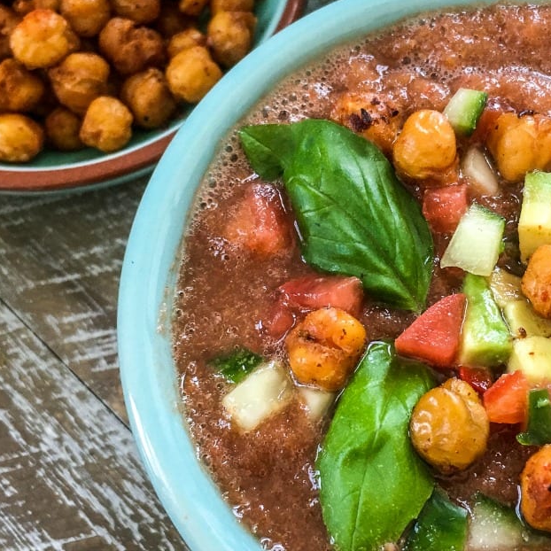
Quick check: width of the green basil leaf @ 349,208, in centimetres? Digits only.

1.4

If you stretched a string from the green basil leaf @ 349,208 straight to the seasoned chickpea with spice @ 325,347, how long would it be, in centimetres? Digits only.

1.8

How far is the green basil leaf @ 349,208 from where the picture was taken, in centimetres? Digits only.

15.7

